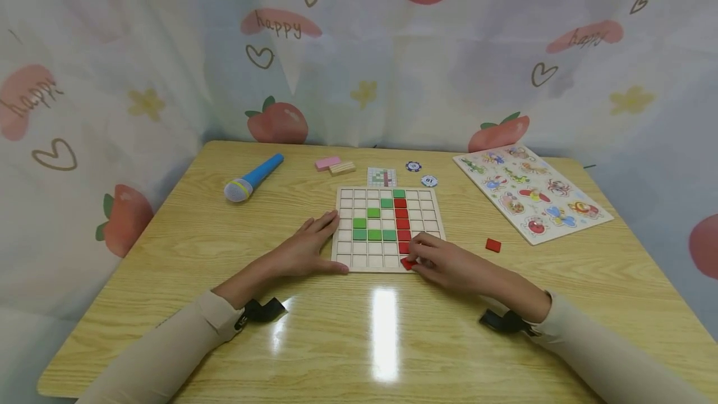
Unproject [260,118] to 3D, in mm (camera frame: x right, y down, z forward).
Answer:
(-246, -234, 662)

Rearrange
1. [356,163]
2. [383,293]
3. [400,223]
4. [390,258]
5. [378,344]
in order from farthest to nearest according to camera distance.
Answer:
[356,163]
[400,223]
[390,258]
[383,293]
[378,344]

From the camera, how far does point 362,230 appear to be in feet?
1.719

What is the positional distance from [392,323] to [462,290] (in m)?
0.122

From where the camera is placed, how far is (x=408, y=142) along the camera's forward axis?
0.697 meters

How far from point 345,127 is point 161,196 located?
0.468 m

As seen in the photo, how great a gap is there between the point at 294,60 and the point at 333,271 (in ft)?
1.584

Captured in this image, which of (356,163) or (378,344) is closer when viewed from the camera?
(378,344)

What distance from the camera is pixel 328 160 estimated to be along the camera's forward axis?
0.655 m

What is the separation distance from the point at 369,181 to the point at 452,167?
218mm

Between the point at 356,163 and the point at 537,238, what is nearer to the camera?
the point at 537,238

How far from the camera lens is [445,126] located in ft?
2.132

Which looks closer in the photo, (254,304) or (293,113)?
(254,304)

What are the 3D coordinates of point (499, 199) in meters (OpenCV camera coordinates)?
(0.319, -0.004, 0.586)

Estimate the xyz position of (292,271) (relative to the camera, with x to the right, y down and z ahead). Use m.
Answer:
(-0.101, 0.123, 0.409)

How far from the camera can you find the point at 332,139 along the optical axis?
0.691 meters

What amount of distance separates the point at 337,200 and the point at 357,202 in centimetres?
4.3

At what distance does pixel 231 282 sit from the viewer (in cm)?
37.1

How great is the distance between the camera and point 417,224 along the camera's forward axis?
0.533 meters

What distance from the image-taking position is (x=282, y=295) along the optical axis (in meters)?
0.443

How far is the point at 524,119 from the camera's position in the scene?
2.141 ft

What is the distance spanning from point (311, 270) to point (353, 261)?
3.37 inches

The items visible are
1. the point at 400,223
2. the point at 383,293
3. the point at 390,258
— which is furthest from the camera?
the point at 400,223
